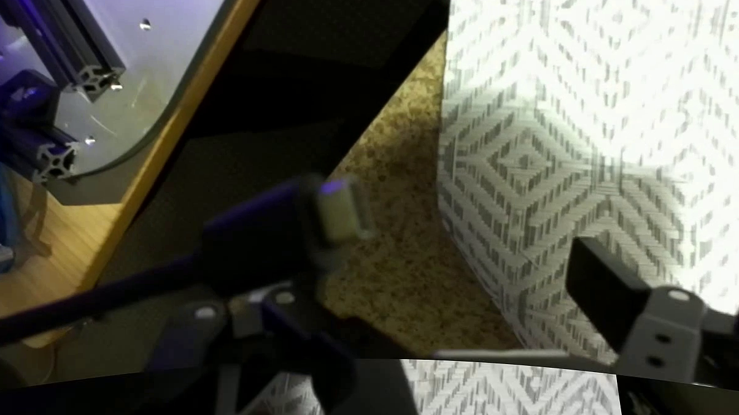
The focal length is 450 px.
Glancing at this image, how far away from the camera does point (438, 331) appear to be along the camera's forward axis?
0.25 m

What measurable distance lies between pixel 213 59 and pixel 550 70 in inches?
6.90

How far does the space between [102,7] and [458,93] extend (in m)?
0.20

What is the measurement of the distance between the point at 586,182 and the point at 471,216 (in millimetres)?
55

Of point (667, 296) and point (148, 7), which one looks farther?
point (148, 7)

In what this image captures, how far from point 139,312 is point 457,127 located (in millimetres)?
1642

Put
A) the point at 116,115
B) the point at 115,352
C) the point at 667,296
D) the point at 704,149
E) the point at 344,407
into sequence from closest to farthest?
the point at 344,407
the point at 667,296
the point at 704,149
the point at 116,115
the point at 115,352

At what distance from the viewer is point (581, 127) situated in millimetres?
206

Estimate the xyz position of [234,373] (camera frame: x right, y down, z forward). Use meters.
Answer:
(-0.033, 0.041, 0.110)

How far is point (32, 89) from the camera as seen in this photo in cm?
25.7

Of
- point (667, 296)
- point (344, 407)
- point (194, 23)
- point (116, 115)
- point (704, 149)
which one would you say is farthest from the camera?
point (116, 115)

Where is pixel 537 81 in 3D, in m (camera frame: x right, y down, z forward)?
(0.077, -0.058, 0.206)

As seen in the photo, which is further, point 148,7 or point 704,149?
point 148,7

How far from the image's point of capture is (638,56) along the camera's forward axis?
194 millimetres

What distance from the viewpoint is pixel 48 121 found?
26.9 cm

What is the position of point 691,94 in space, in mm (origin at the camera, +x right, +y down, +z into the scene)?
(135, -48, 191)

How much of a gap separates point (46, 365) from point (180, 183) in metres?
1.10

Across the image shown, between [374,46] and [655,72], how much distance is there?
87.9 cm

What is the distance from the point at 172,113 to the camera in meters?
0.26

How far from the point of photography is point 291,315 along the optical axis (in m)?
0.11

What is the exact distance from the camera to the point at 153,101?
251mm

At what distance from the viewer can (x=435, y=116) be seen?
0.23 metres

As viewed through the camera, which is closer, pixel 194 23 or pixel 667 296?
pixel 667 296
